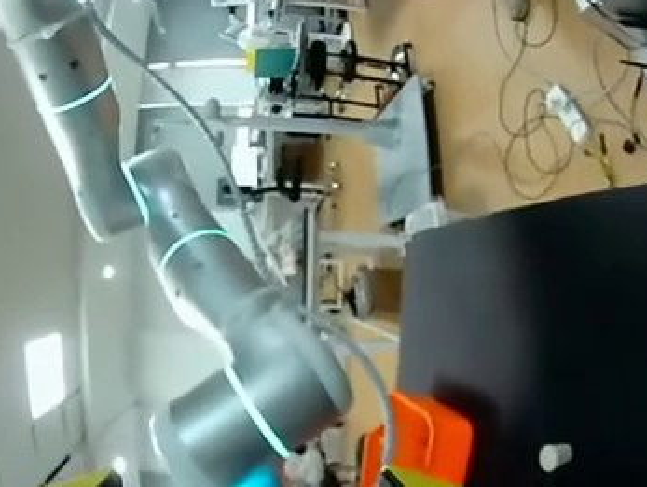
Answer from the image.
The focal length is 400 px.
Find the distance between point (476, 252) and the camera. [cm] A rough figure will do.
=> 47 cm
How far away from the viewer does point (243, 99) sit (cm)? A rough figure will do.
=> 549 cm
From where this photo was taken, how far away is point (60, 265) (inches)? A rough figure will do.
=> 115 in
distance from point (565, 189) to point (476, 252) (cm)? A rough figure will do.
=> 98 cm
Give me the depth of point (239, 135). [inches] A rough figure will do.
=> 207 in
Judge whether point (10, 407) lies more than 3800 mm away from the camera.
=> No
